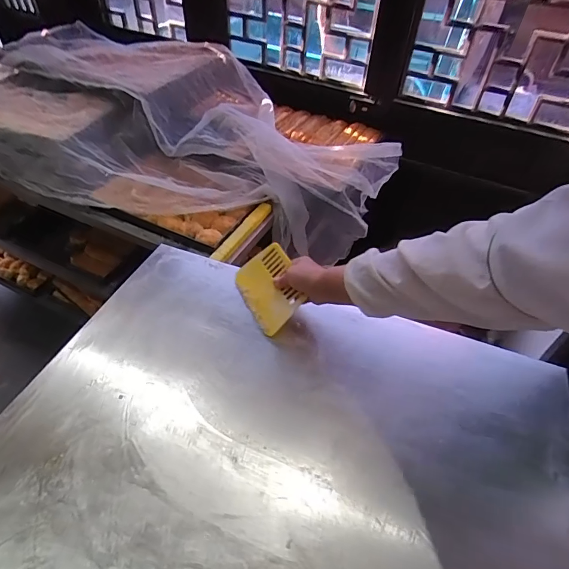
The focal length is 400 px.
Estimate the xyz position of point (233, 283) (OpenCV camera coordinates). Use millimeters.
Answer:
(-103, -3, 802)

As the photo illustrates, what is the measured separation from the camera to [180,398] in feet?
1.99

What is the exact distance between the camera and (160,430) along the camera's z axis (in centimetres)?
57.5

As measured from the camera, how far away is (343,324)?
75.3cm

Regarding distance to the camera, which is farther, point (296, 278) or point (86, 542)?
point (296, 278)

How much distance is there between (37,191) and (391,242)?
3.273ft

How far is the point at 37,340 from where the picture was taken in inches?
61.30

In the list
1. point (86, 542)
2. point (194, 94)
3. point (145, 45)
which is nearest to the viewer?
point (86, 542)

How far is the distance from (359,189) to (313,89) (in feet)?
1.60

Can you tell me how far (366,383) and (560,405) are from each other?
302 mm

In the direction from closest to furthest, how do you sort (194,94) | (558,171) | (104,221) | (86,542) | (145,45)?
(86,542) → (104,221) → (558,171) → (194,94) → (145,45)

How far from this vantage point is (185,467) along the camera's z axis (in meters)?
0.54

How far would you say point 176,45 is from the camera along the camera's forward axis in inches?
54.26

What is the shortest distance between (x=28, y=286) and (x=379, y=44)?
1612 millimetres

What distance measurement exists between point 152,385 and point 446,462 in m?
0.45

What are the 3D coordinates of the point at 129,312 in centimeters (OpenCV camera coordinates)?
(-29.0, 5.3, 73.1)

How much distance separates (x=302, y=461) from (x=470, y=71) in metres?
2.16

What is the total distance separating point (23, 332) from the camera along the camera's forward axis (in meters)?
1.59

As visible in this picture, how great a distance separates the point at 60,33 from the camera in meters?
1.38

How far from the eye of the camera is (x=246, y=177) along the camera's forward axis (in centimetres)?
103.3

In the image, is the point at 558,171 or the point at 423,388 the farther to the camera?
the point at 558,171

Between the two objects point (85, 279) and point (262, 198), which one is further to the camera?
point (85, 279)

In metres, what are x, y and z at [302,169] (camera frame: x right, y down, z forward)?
(0.045, -0.301, 1.048)
